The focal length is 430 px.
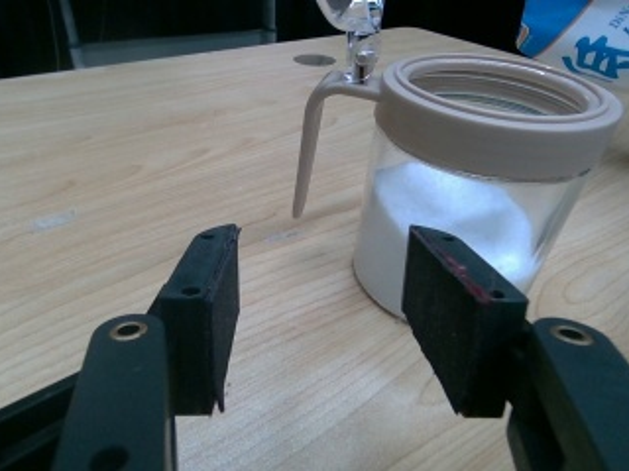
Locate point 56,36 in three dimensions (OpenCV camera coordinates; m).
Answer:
(-0.846, -0.654, 1.325)

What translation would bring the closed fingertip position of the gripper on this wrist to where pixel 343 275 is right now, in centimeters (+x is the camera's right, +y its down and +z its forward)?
(1.3, 1.2, 9.4)

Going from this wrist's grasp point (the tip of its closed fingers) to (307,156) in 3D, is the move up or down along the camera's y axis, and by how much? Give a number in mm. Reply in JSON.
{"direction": "up", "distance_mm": 42}

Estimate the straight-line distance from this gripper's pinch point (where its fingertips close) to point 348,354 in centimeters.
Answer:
7.1

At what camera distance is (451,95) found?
18.3 centimetres

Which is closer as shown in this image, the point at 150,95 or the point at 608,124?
the point at 608,124

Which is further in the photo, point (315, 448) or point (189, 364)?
point (315, 448)

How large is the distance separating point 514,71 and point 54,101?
355 millimetres

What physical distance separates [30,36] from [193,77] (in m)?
1.292

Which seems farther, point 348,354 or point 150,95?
point 150,95

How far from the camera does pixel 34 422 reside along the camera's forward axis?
5.9 centimetres

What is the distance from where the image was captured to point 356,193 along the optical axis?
269 millimetres

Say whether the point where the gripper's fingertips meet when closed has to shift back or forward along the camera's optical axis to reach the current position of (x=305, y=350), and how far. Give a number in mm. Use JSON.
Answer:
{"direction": "forward", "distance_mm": 57}

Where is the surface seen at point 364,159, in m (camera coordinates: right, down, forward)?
(0.035, -0.053, 0.304)

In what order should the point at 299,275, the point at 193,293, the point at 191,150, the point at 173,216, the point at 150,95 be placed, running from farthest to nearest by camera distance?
the point at 150,95, the point at 191,150, the point at 173,216, the point at 299,275, the point at 193,293

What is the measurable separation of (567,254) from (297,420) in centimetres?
17.3

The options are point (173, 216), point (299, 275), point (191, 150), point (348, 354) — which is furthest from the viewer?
point (191, 150)

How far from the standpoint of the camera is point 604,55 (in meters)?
0.296

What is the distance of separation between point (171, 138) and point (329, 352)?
0.708 ft

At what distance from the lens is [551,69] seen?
176 millimetres

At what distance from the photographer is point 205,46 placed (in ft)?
5.213

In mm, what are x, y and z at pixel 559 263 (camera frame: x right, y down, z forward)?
(125, 15, 228)

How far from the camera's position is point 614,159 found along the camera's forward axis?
1.092 feet

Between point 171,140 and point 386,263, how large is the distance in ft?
0.671

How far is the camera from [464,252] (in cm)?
9.1

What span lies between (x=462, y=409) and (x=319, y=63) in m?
0.465

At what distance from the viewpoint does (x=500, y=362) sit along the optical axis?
0.248 feet
